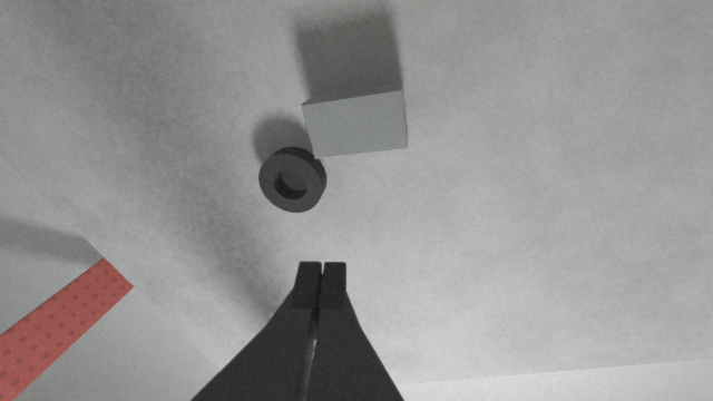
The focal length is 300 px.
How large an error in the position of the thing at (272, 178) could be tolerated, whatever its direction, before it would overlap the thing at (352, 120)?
1.5 cm
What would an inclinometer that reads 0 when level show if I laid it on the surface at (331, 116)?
0 degrees
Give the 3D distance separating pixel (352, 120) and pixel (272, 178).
10.1 cm
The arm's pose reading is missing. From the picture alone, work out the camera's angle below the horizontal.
58 degrees
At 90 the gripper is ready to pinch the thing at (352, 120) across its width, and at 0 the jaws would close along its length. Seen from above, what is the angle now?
12 degrees
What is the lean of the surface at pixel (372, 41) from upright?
90 degrees
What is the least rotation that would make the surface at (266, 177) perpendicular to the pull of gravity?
0 degrees
